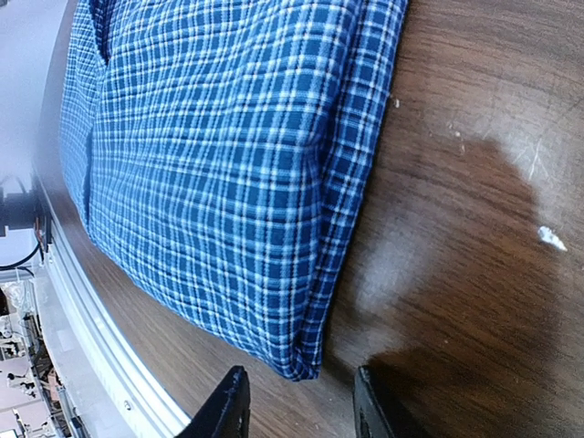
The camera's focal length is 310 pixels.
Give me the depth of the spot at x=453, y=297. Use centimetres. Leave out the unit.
7.6
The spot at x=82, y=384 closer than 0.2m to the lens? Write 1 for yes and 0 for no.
0
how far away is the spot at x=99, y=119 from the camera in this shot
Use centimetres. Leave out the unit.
11.8
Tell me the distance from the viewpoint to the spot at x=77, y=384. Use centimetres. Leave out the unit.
39.0
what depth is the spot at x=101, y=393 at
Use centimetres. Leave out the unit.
28.3
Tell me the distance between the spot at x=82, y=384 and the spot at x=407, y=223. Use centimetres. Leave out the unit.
52.7
